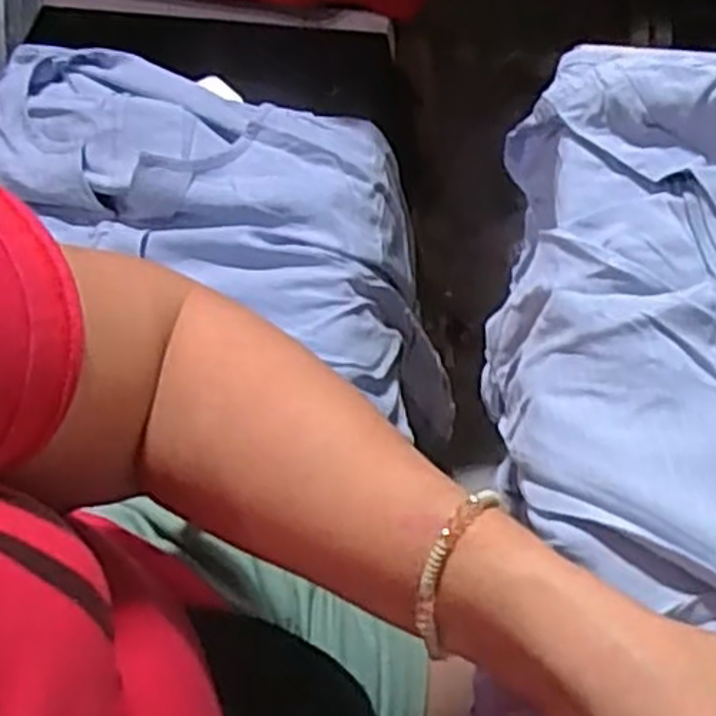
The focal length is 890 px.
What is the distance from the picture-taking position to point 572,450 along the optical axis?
0.34 m

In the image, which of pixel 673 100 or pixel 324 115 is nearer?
pixel 673 100

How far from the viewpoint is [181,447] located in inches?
13.69

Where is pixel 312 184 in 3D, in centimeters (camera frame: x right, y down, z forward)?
(-3.5, -14.2, 71.0)

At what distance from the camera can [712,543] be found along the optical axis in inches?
12.17

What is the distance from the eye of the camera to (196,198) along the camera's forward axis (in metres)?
0.70

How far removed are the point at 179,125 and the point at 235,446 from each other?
17.64 inches

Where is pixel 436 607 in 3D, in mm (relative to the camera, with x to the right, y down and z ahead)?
(28, 81, 312)

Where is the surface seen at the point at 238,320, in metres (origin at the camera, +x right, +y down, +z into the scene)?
(-0.047, -0.017, 0.369)

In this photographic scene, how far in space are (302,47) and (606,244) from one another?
558 mm

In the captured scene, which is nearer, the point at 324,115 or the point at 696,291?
the point at 696,291

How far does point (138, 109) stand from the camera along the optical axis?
0.72m

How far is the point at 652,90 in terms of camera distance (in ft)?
1.24

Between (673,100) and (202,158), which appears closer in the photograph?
(673,100)

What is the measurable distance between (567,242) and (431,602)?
0.528 ft

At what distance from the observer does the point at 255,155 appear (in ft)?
2.35

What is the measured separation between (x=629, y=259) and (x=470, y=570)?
14.8 cm

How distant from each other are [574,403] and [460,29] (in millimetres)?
1108

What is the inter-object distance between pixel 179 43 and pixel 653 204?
627mm

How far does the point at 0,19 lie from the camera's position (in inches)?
45.64

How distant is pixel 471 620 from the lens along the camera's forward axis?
303 millimetres
